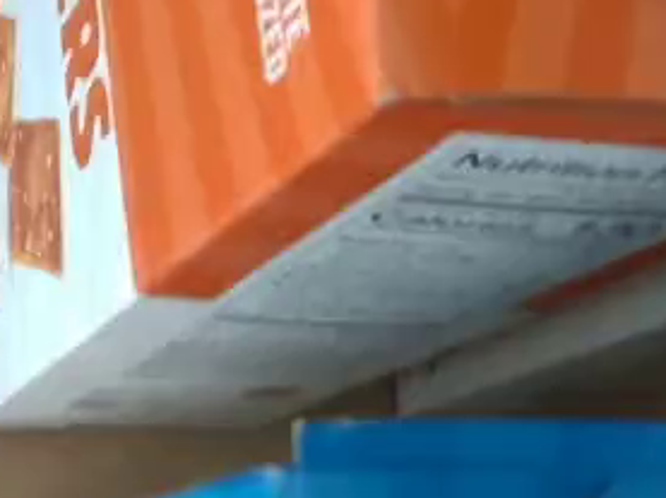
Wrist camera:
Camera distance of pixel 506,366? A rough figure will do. About 0.32 m.
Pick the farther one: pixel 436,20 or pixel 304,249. Pixel 304,249.
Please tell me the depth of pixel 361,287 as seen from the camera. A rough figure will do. About 0.21 m.
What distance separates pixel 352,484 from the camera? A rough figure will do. About 0.12 m.
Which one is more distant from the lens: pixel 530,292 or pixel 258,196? Pixel 530,292.
